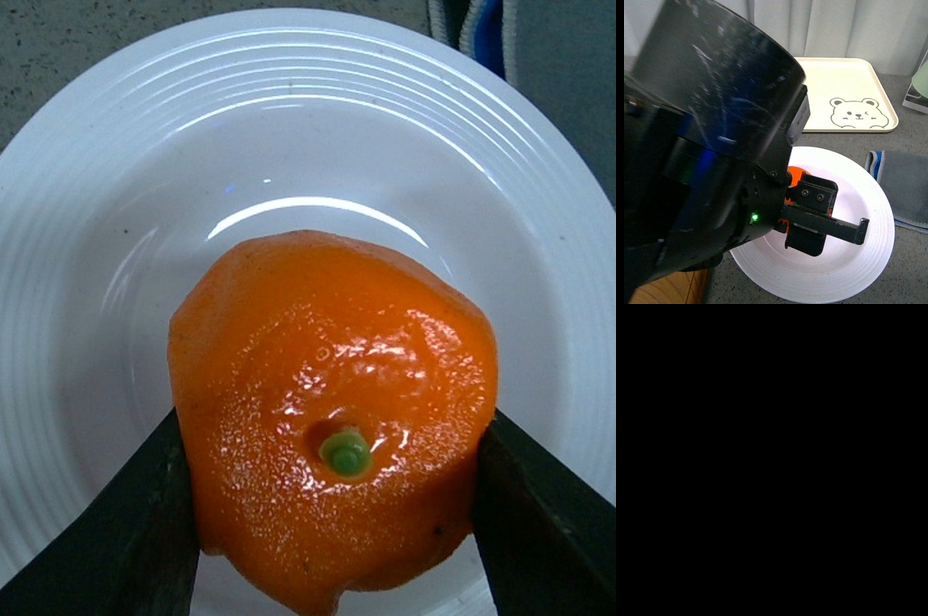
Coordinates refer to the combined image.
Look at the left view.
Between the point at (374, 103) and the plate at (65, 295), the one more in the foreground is the plate at (65, 295).
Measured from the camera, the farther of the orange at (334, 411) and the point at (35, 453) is the point at (35, 453).
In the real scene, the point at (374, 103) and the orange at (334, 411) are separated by 12.3 centimeters, point to point.
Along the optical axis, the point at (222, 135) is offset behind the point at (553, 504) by 9.5 centimeters.
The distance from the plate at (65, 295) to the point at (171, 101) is 6.8 centimeters.
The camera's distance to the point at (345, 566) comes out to 8.1 centimeters.
